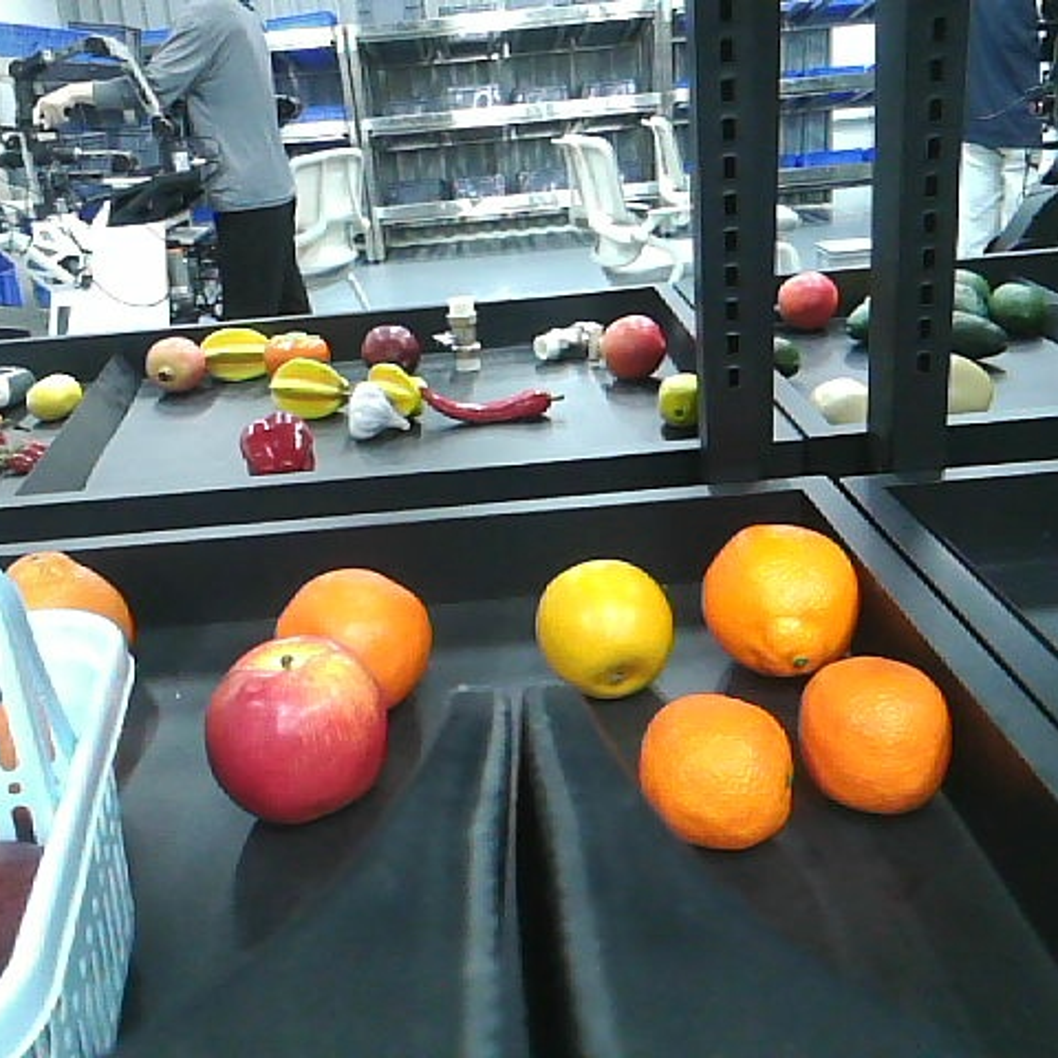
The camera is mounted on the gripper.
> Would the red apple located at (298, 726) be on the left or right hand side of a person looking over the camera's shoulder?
left
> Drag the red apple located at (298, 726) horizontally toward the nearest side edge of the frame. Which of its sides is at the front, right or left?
left
